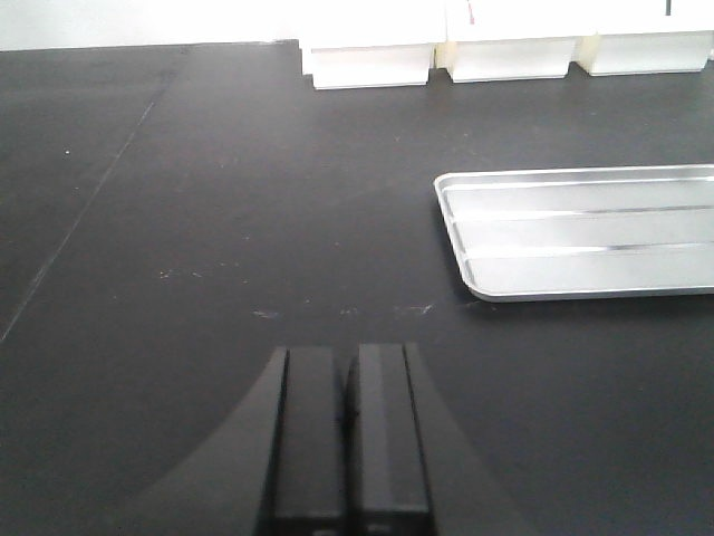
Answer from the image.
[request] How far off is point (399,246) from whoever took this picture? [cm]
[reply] About 38.2 centimetres.
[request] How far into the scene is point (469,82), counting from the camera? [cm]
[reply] About 62.6 centimetres.
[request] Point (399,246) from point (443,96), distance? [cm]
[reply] About 27.7 centimetres.
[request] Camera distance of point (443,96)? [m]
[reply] About 0.596 metres.
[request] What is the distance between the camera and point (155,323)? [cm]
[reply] About 32.8 centimetres.
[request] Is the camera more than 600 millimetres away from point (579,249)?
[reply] No.
